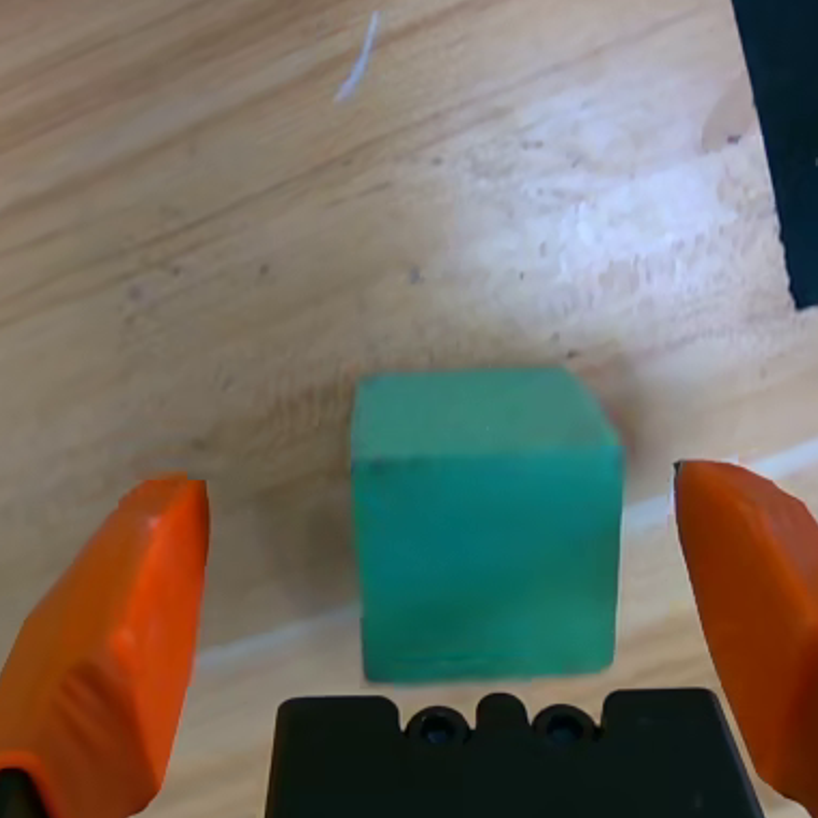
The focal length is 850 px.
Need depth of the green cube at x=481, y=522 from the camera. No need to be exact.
13 cm.
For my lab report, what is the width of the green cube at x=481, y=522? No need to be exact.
4 cm.
